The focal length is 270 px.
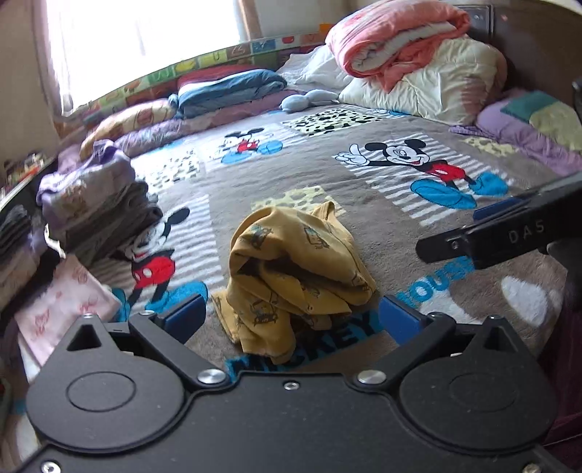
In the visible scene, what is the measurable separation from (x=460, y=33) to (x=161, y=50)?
1716 millimetres

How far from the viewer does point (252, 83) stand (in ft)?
3.987

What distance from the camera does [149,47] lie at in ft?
4.248

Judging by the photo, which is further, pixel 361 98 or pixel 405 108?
pixel 361 98

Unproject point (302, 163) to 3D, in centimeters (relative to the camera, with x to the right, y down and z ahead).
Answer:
(2.4, -16.6, 62.2)

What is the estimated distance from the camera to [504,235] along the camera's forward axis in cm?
9.8

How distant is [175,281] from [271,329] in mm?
200

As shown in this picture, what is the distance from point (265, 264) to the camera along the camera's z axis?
0.252 metres

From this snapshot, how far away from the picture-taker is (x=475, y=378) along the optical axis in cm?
5.1

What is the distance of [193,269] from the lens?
0.394m

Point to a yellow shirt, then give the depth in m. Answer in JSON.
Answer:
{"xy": [295, 277], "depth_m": 0.269}

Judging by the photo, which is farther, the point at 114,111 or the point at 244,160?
the point at 114,111

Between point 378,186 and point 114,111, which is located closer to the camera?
point 378,186

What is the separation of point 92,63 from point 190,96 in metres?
0.940

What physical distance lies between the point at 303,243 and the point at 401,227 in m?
0.199

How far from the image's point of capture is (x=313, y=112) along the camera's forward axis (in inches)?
40.30

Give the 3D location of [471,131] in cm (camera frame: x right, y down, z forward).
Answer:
(53.2, -30.4, 63.7)

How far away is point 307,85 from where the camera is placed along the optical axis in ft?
4.093
